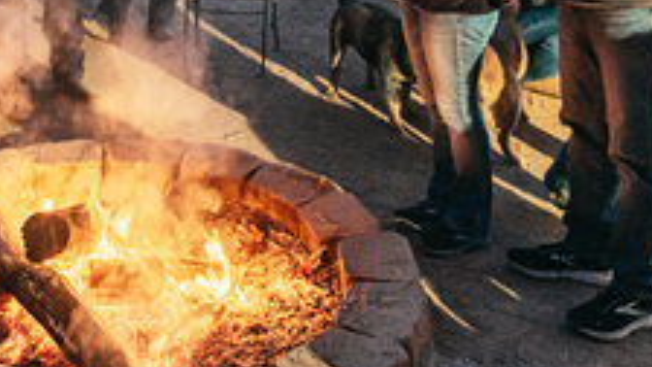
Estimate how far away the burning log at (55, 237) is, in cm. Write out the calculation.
Endpoints: (22, 240), (97, 225)
Physical span ≈ 29.5 cm
Span in pixels = sqrt((97 - 22)^2 + (240 - 225)^2) = 76 px
Focal length ≈ 1040 px
Depth = focal length * physical span / span in pixels = 1040 * 29.5 / 76 = 403.7 cm
